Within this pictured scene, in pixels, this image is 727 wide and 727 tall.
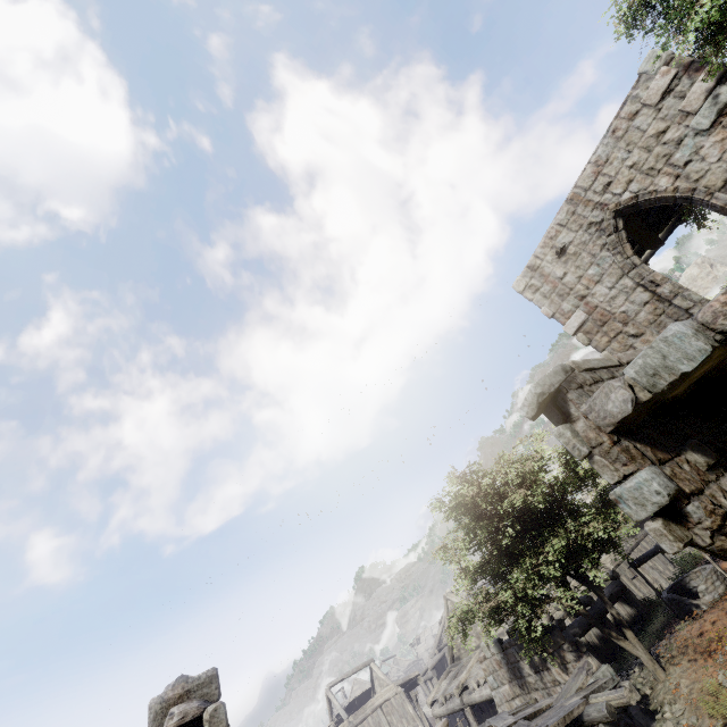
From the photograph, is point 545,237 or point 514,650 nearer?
point 545,237

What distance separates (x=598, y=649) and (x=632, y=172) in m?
20.6

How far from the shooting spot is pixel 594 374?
5500 millimetres

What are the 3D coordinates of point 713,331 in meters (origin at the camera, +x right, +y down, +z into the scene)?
(3.78, -0.35, 3.92)

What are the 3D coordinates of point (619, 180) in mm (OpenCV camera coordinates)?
(6232, -4463, 8844)

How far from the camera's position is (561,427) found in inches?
185

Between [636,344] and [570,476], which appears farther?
[570,476]

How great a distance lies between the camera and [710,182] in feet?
24.7

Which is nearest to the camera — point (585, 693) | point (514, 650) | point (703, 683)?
point (585, 693)

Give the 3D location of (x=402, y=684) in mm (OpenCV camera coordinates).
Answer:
(3477, 28471, 32250)

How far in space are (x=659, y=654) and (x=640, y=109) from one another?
14.9 metres

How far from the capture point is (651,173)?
8312 millimetres

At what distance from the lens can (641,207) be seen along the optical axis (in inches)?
341

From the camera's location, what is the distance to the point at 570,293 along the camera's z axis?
1016cm

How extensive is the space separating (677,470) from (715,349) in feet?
4.97

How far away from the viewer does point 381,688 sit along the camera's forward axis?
3516 centimetres

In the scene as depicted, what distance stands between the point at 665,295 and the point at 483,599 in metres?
9.47

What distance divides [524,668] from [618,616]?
3.59 metres

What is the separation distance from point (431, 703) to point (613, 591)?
1287 cm

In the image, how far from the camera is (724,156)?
7.30m

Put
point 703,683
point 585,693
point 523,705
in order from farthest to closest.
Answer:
1. point 523,705
2. point 703,683
3. point 585,693

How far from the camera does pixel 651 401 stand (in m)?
4.26
